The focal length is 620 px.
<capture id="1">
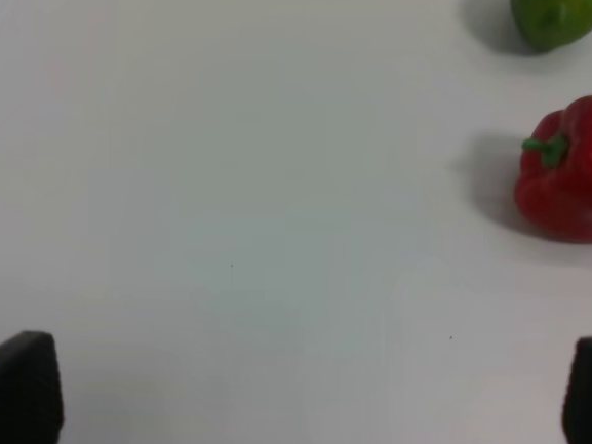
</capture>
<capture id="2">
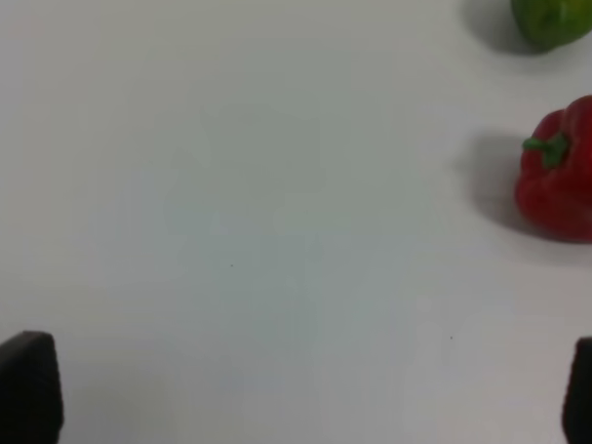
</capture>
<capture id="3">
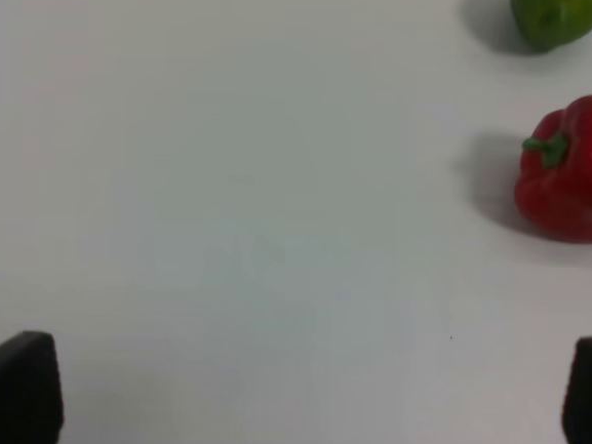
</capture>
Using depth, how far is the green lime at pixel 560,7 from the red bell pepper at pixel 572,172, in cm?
12.7 cm
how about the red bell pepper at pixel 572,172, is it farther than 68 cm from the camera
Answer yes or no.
no
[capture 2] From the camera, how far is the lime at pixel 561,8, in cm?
41.9 cm
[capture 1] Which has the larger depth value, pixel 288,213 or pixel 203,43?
pixel 203,43
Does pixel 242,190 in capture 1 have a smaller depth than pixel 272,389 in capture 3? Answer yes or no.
no
